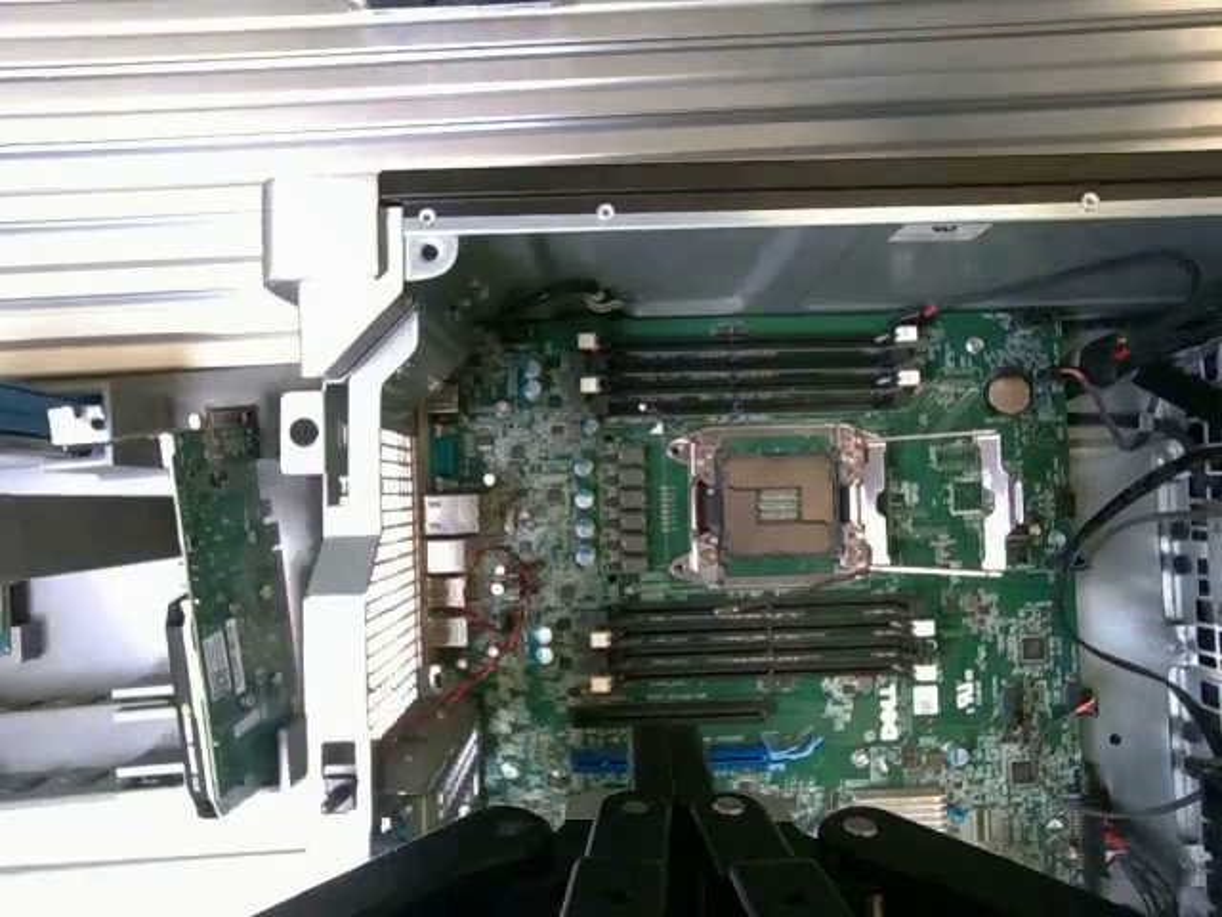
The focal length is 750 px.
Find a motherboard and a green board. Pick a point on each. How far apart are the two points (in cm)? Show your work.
Motherboard: at (774, 533), depth ≈ 35.7 cm
Green board: at (231, 639), depth ≈ 31.0 cm
Difference in the image plane ≈ 23.9 cm
Depth difference = 35.7 − 31.0 = 4.7 cm
Total distance = √(difference in the image plane² + depth difference²) = √(23.9² + 4.7²) = 24.4 cm
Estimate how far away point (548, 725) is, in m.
0.356
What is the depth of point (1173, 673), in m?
0.371
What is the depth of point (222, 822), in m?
0.371
